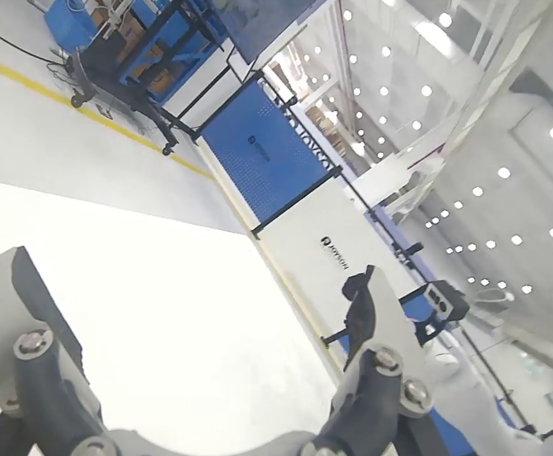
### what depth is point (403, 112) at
Estimated at 656.9 cm.

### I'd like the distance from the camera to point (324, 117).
Estimated at 643.2 cm.

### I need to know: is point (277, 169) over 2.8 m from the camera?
Yes.

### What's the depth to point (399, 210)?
713.3 cm.

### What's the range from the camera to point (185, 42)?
Roughly 239.5 cm.

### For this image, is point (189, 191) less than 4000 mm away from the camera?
Yes.

